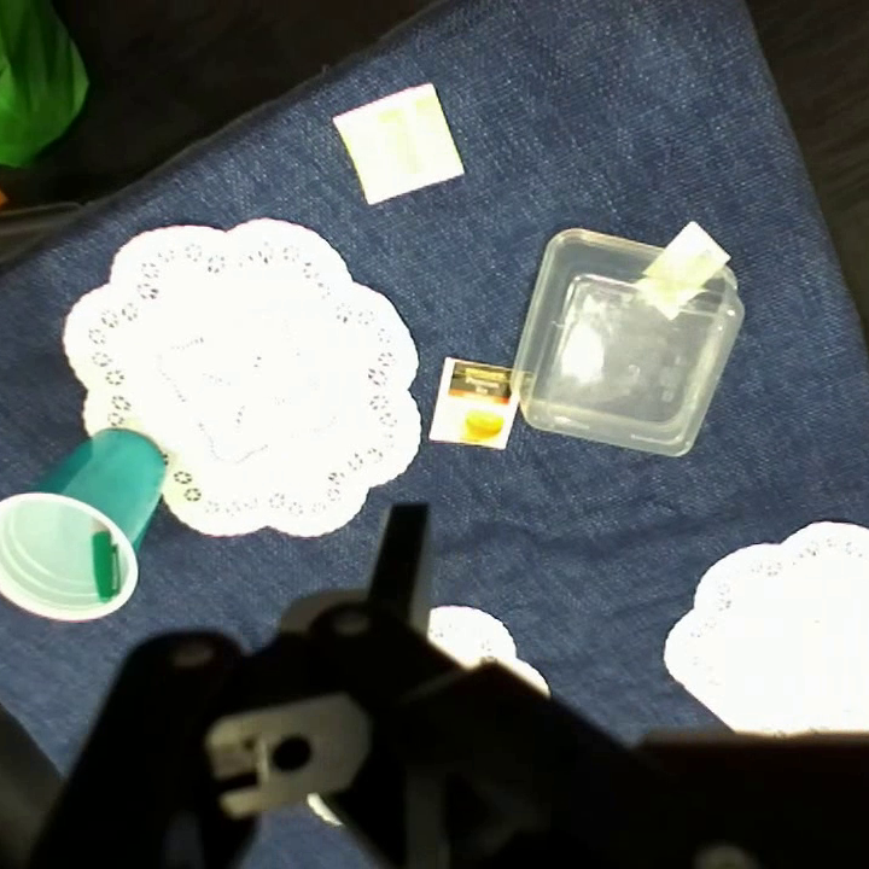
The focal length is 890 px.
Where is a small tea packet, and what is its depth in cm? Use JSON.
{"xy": [474, 404], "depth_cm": 65.1}
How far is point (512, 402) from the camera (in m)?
0.65
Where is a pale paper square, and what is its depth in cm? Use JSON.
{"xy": [400, 144], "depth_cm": 56.6}
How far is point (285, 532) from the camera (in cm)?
69.7
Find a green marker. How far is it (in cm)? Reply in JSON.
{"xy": [105, 564], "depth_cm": 59.9}
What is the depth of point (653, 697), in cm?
79.4
